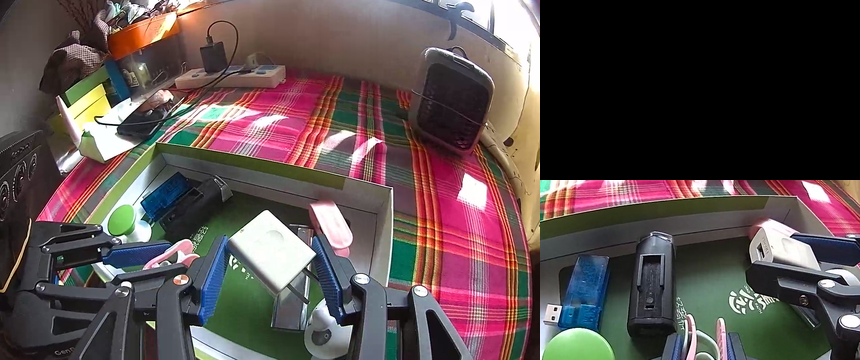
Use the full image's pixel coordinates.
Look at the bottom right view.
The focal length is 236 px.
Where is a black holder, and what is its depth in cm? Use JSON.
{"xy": [652, 283], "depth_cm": 13.0}
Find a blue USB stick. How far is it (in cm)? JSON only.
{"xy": [584, 291], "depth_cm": 12.3}
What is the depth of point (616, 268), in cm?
15.6
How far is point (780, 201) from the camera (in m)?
0.20
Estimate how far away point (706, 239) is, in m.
0.19
